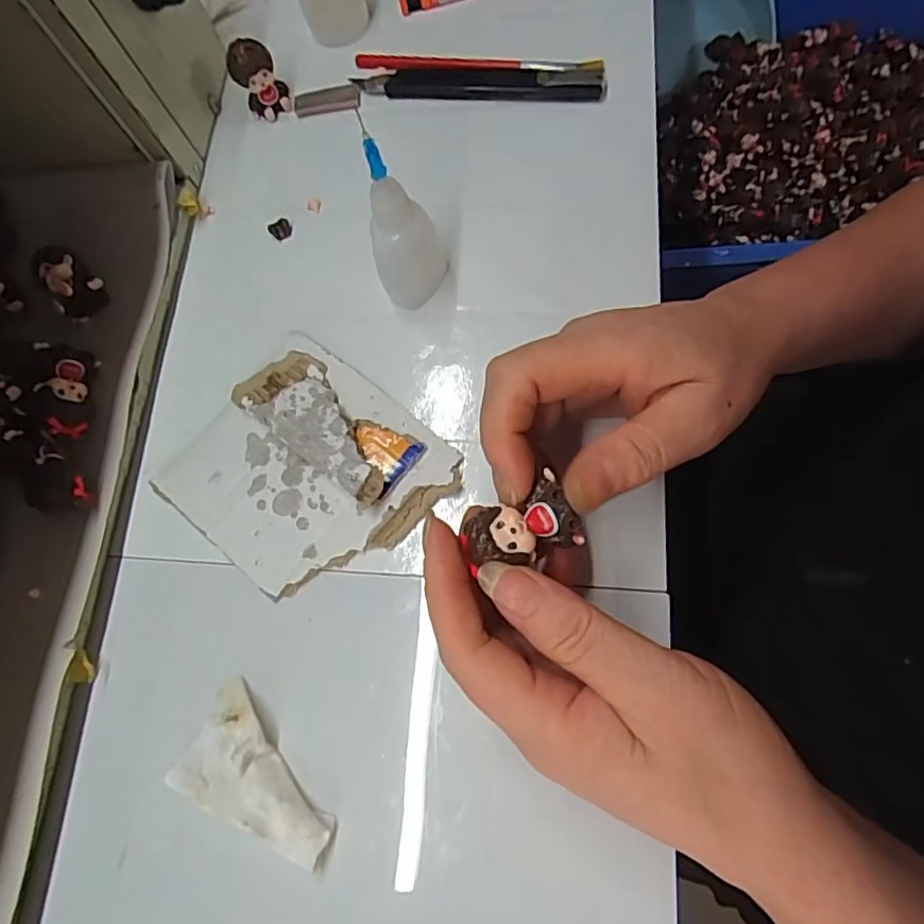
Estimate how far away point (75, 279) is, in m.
0.302
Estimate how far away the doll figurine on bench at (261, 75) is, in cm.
35.6
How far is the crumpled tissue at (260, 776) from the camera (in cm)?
24.8
